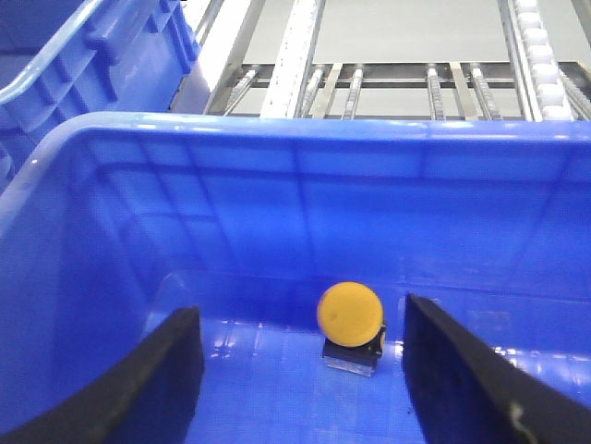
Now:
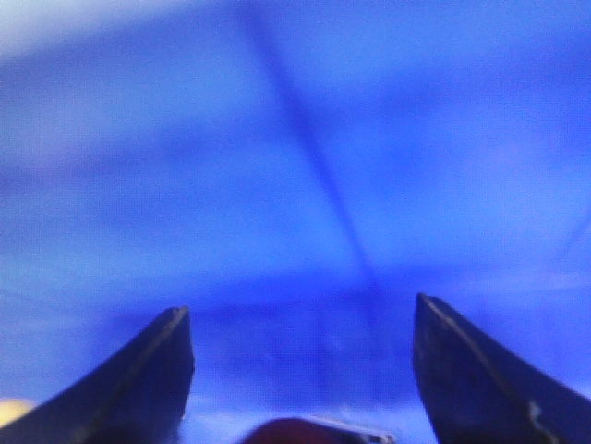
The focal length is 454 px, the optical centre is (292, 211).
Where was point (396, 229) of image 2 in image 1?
[550, 233]
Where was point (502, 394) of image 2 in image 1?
on the gripper
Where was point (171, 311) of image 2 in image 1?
on the gripper
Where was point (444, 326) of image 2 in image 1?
on the gripper
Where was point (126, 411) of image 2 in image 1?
on the gripper
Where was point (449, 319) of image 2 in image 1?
on the gripper
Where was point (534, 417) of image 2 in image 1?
on the gripper
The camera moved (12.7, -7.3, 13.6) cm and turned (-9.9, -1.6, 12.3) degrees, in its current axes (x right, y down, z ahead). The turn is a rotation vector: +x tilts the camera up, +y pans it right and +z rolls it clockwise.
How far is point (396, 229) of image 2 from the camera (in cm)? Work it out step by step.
Same point in image 1: (550, 233)
Lens distortion: small
Without the rotation = (550, 233) rotated by (9.9, 1.6, -12.3) degrees = (562, 95)
Parallax in x = 562 - 396 = 166 px
Pixels from centre = 562 - 292 = 270 px
Depth = (focal length × move right - pixels from centre × move ahead) / parallax = (454 × 12.7 - 270 × 13.6) / 166 = (5765.8 - 3672) / 166 = 2093.8 / 166 = 12.6 cm
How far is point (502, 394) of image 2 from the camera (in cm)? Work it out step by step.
Same point in image 1: it moves with the camera, so can't triangulate
Depth by eye ≈ 7.2 cm
